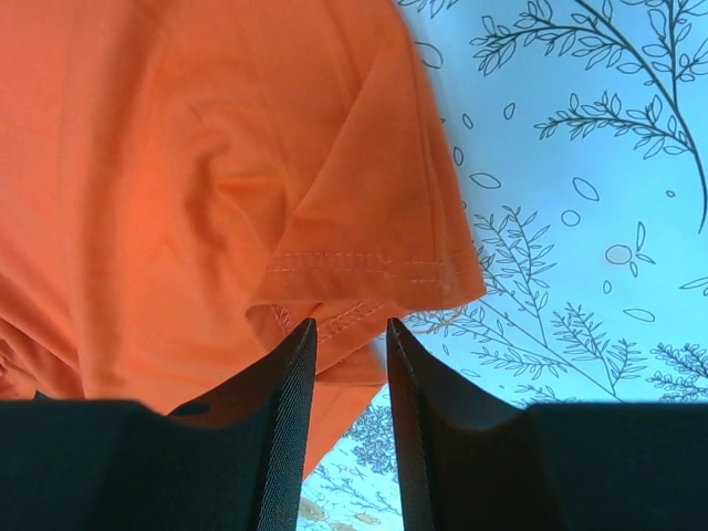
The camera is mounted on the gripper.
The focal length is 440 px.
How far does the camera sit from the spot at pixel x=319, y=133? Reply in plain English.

Judging by eye, the spot at pixel x=319, y=133 is 6.1in from the camera.

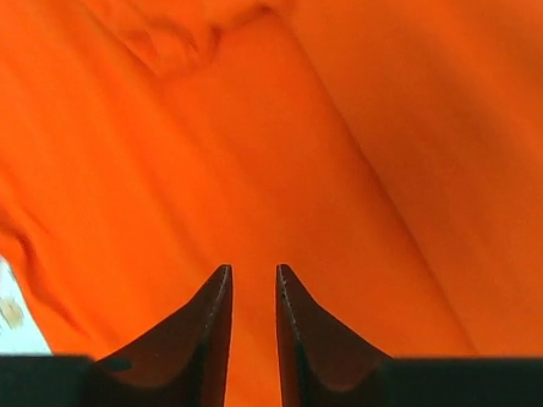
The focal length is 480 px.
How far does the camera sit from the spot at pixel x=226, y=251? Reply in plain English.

Judging by eye, the spot at pixel x=226, y=251 is 10.0in from the camera.

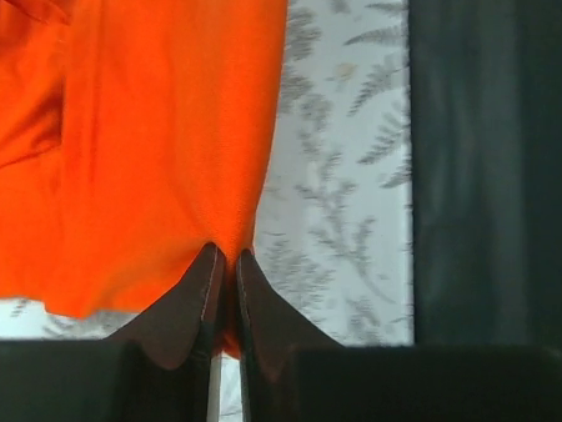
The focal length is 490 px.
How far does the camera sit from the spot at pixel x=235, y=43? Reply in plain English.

Judging by eye, the spot at pixel x=235, y=43 is 5.5in from the camera.

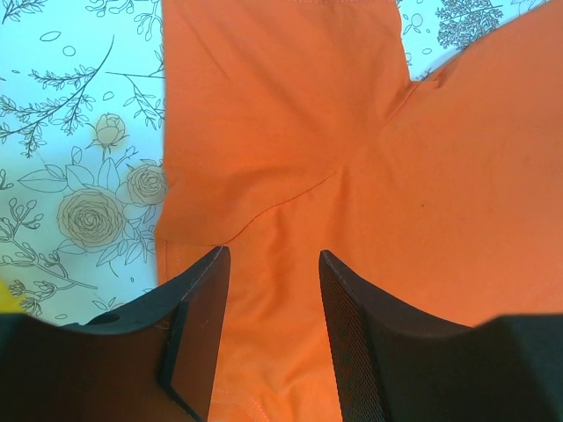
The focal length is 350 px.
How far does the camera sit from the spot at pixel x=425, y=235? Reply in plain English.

Judging by eye, the spot at pixel x=425, y=235 is 11.0in from the camera.

